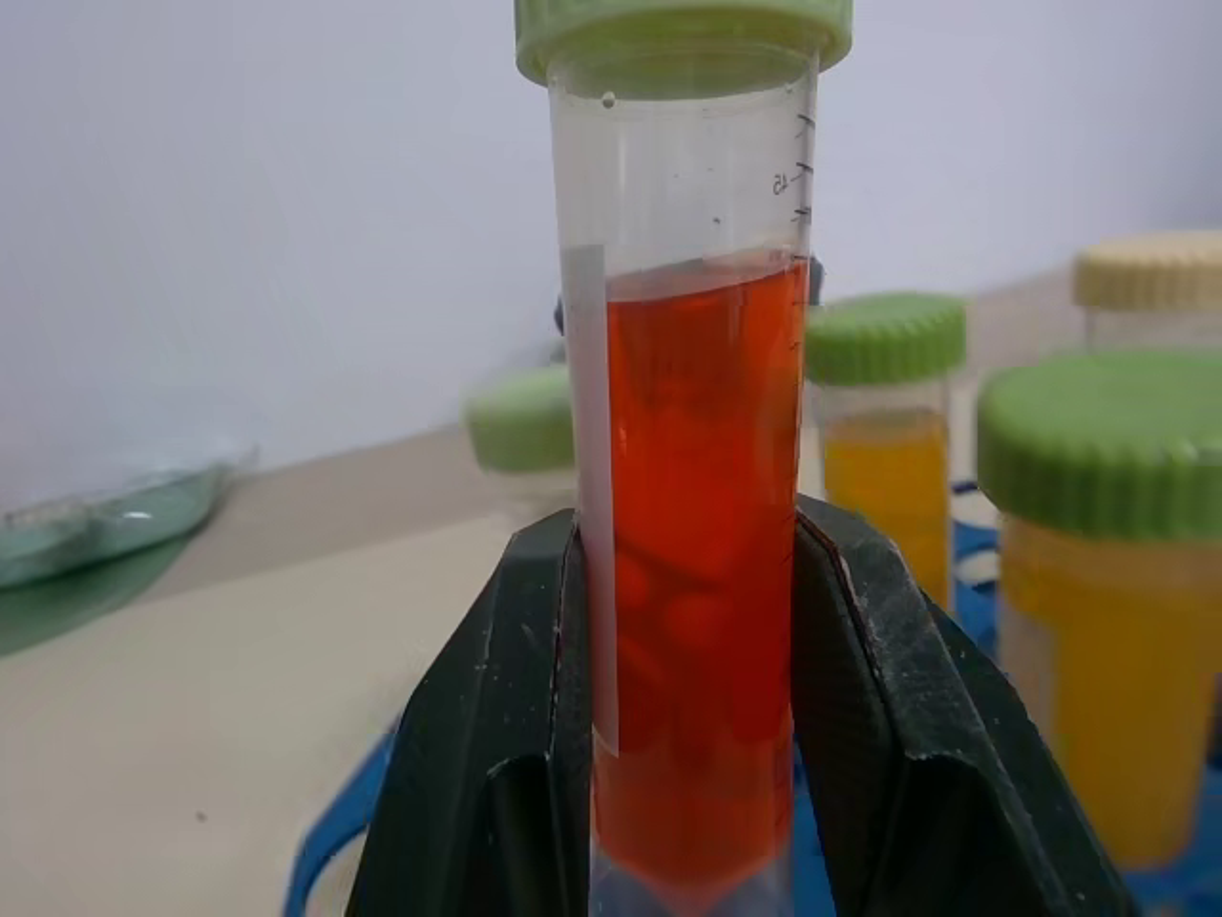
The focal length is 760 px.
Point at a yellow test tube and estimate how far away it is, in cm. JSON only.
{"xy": [884, 352], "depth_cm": 15.8}
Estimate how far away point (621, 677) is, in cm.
8.5
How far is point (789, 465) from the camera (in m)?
0.080
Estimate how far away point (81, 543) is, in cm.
44.3
